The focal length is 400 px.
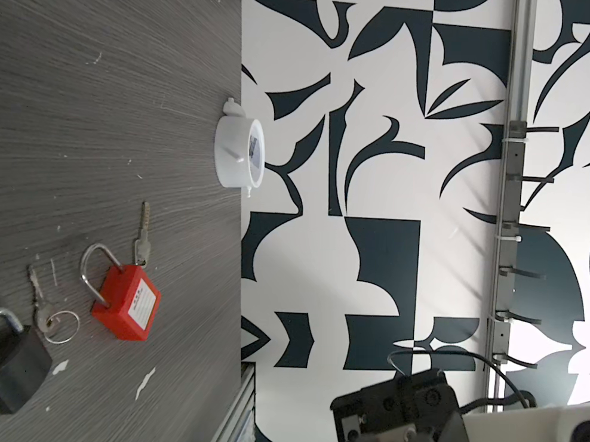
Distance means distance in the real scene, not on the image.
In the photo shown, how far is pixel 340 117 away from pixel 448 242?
0.905 feet

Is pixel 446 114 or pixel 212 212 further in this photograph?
pixel 446 114

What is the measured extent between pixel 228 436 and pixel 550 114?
70.6cm

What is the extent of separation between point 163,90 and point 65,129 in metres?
0.132

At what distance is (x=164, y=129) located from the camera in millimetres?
409

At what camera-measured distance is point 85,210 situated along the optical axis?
307 mm

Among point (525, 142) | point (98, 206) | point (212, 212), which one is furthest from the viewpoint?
point (525, 142)

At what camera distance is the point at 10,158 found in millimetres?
250

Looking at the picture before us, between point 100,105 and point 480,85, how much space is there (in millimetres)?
561

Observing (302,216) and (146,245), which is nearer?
(146,245)

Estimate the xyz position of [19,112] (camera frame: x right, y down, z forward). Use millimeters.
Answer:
(-139, -53, 254)

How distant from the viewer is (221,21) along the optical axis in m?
0.540

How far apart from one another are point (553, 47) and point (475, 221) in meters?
0.303

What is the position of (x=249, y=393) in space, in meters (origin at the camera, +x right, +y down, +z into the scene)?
(-0.070, 0.277, 0.718)

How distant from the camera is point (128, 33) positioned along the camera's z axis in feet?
1.137

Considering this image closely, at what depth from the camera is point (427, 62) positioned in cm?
64.3

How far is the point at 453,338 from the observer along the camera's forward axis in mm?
686

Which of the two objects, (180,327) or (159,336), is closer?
(159,336)

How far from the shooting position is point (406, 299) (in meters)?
0.692

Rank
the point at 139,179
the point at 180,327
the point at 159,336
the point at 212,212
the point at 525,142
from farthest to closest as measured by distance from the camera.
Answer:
the point at 525,142 > the point at 212,212 > the point at 180,327 > the point at 159,336 > the point at 139,179

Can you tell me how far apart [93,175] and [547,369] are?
0.751 metres

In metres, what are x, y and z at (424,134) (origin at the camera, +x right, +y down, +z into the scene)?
(0.223, -0.139, 0.656)

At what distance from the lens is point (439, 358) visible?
2.274ft
